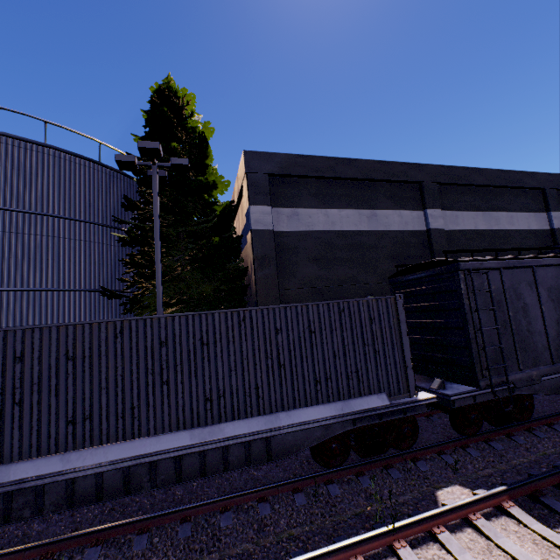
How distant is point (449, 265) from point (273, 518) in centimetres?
755

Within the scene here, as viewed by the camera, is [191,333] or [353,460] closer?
[191,333]

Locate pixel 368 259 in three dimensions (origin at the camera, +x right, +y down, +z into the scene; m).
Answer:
(4.12, -0.95, 12.99)

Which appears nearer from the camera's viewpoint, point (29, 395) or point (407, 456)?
point (29, 395)

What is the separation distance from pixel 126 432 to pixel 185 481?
5.01ft

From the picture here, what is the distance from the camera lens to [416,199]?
46.8ft

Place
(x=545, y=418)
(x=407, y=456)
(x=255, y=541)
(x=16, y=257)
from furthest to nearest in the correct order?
(x=16, y=257), (x=545, y=418), (x=407, y=456), (x=255, y=541)

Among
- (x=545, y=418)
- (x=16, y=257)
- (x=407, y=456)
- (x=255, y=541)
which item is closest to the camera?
(x=255, y=541)

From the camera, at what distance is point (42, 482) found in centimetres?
488

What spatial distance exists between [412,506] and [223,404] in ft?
14.0

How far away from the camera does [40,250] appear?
440 inches

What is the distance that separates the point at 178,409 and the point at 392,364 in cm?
524

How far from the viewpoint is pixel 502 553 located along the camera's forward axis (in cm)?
425

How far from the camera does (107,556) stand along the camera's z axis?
4902 mm

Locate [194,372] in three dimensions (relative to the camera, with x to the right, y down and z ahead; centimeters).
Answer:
(-182, 197, 596)

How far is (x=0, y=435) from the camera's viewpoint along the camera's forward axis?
16.4ft

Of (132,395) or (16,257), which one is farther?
(16,257)

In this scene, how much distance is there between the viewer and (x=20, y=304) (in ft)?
34.5

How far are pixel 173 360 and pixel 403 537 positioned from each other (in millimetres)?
5109

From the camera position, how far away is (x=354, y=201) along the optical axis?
13266mm

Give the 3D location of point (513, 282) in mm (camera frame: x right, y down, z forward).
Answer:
(6858, 64, 8234)

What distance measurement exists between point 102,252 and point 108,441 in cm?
1003

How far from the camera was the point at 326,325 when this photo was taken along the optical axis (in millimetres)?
6930
